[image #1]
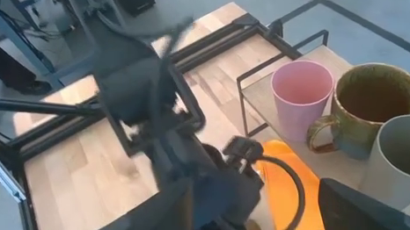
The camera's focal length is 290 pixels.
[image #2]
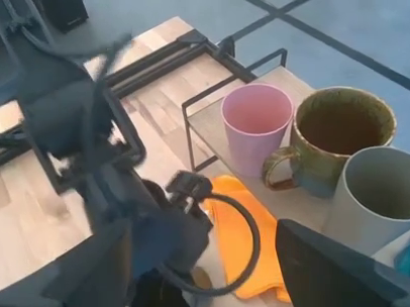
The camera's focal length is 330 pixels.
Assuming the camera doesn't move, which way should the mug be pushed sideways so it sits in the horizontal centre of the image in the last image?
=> left
